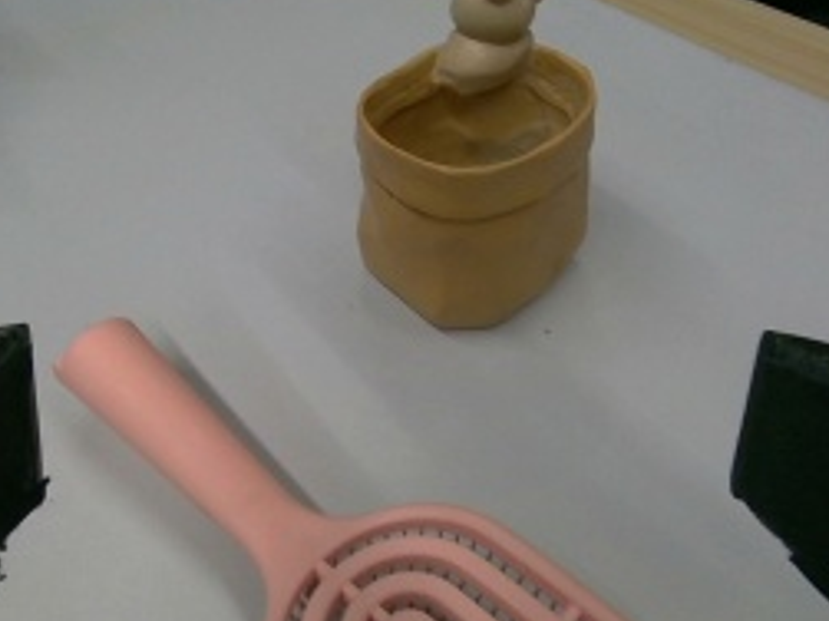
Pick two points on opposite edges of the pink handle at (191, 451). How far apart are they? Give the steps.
True span ≈ 2.2 cm
Opposite edges: (168, 476), (221, 421)
Span in the image = √((221 - 168)² + (476 - 421)²) = 76 px
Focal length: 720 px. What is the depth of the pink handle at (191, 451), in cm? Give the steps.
Distance from the camera = focal length × true span / span in the image = 720 × 2.2 / 76 = 20.8 cm
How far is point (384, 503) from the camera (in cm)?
22.4
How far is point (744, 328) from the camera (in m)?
0.254
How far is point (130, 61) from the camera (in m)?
0.401
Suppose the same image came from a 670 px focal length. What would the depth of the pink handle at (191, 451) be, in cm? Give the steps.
Distance from the camera = focal length × true span / span in the image = 670 × 2.2 / 76 = 19.4 cm
